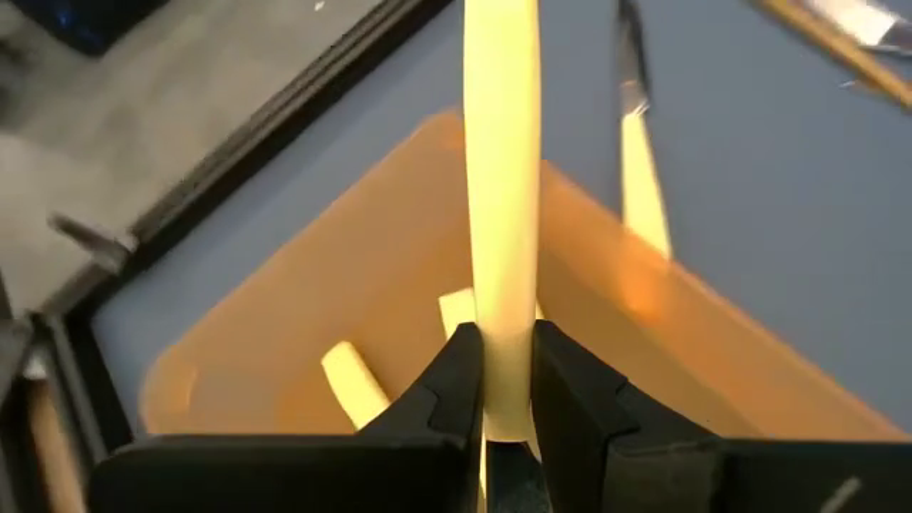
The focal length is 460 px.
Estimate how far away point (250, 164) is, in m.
0.306
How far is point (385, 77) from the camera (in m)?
0.318
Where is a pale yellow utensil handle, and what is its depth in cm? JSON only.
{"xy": [644, 205], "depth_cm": 22.2}
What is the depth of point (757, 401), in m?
0.185
